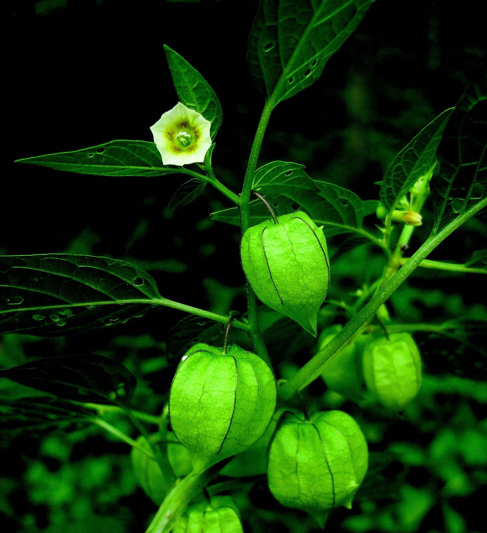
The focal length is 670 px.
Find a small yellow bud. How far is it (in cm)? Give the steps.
Location: (407, 217)
Opposite edges: (391, 214), (421, 220)
Span in the image = √((421 - 391)² + (220 - 214)²) = 31 px
Real span ≈ 1.0 cm
Distance from the camera = focal length · real span / span in the image = 670 · 1.0 / 31 = 21.6 cm
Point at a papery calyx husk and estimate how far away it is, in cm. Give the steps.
Location: (220, 402)
Opposite edges: (195, 467), (239, 347)
Span in the image = √((239 - 195)² + (467 - 347)²) = 128 px
Real span ≈ 3.3 cm
Distance from the camera = focal length · real span / span in the image = 670 · 3.3 / 128 = 17.3 cm
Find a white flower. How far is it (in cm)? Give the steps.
Location: (181, 136)
Opposite edges: (173, 107), (189, 162)
Span in the image = √((189 - 173)² + (162 - 107)²) = 57 px
Real span ≈ 1.6 cm
Distance from the camera = focal length · real span / span in the image = 670 · 1.6 / 57 = 18.8 cm
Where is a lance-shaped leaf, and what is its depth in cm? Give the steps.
Location: (109, 159)
Opposite edges: (17, 159), (179, 169)
Span in the image = √((179 - 17)² + (169 - 159)²) = 162 px
Real span ≈ 4.3 cm
Distance from the camera = focal length · real span / span in the image = 670 · 4.3 / 162 = 17.8 cm
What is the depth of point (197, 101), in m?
0.189
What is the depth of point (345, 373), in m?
0.232
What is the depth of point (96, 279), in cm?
19.7
